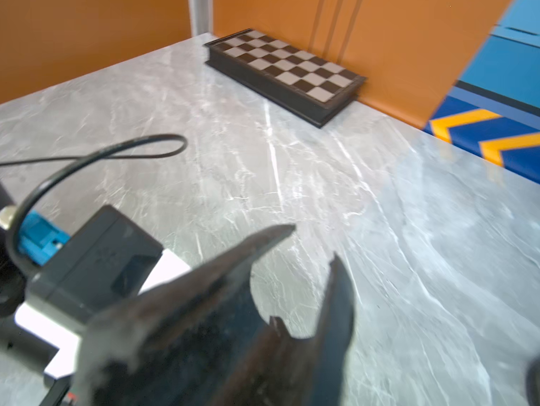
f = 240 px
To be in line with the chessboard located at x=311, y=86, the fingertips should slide 5 inches to the right.
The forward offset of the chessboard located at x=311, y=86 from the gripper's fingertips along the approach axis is 16 inches.
